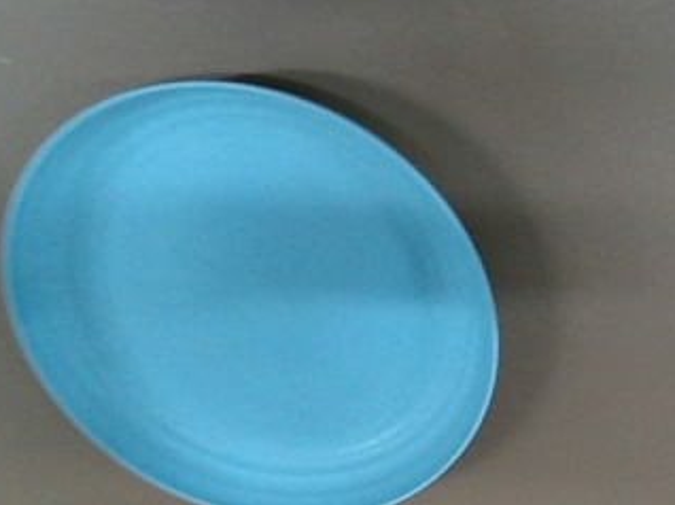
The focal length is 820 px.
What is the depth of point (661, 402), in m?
0.339
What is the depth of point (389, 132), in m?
0.305
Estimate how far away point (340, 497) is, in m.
0.364
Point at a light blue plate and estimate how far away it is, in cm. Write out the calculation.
Location: (251, 302)
Endpoints: (17, 184), (482, 417)
Span in pixels = √((482 - 17)² + (417 - 184)²) = 520 px
True span ≈ 20.2 cm
Depth = focal length · true span / span in pixels = 820 · 20.2 / 520 = 31.9 cm
